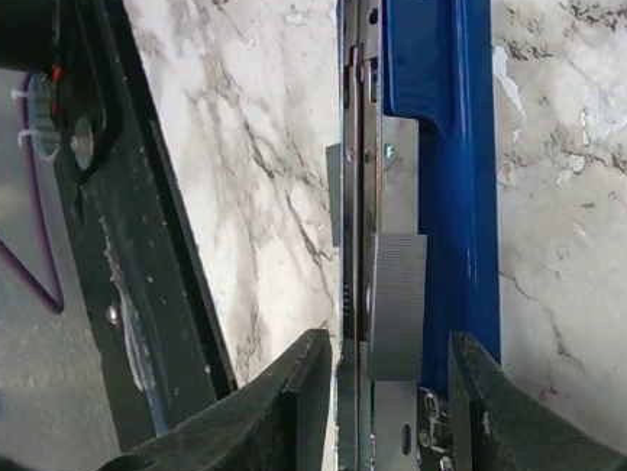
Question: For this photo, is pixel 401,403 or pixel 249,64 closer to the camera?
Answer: It's pixel 401,403.

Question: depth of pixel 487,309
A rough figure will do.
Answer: I'd say 16 centimetres.

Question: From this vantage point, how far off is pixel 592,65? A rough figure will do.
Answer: Somewhere near 14 centimetres.

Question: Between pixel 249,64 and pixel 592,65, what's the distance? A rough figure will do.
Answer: Just about 15 centimetres.

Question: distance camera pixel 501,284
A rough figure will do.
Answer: About 16 centimetres.

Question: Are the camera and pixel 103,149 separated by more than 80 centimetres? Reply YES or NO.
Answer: NO

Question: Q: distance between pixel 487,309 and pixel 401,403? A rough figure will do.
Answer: Straight line: 3 centimetres.

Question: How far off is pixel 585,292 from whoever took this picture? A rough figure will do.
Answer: About 14 centimetres from the camera.

